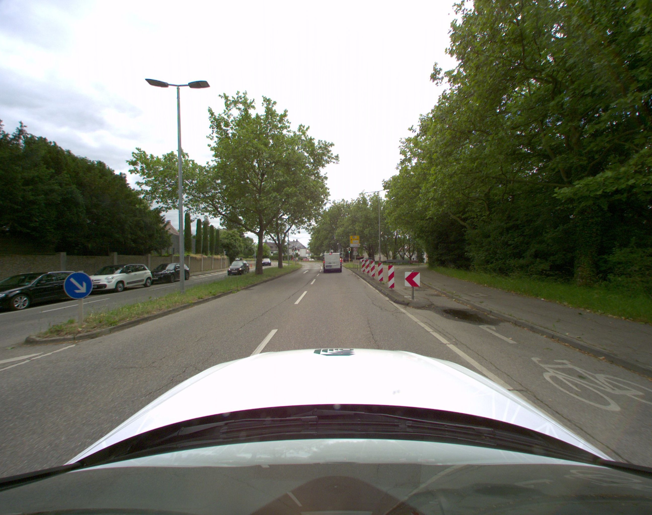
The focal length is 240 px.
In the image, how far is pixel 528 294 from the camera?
8178 millimetres

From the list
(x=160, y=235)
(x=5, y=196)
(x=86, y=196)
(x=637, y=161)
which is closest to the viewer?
(x=637, y=161)

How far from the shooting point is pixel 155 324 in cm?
606

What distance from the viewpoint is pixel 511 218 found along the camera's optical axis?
13.9 metres

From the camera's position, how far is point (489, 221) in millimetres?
16854

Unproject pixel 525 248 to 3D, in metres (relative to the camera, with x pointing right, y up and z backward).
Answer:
(9.22, 0.36, -11.51)

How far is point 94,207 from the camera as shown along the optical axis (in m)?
16.4

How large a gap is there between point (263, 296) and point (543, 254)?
1225 cm

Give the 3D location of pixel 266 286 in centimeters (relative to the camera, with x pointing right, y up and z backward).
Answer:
(-368, -174, -1406)

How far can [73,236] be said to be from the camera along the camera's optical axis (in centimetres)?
1517

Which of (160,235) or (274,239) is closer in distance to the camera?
(160,235)

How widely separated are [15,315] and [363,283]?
1377cm

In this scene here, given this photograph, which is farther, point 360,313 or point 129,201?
point 129,201

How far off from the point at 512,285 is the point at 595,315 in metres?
3.59

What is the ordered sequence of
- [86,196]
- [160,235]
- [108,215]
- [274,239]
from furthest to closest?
1. [274,239]
2. [160,235]
3. [108,215]
4. [86,196]

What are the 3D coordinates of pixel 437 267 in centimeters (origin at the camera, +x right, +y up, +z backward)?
(931, -102, -2129)

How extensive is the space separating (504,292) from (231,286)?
38.5ft

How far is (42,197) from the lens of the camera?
42.5 feet

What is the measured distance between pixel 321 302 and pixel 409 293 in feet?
14.2

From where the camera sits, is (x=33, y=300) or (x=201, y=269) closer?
(x=33, y=300)

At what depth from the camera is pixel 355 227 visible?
55.6m

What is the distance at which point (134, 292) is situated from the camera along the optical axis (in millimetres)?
13919

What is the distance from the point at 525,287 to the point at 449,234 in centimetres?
1527
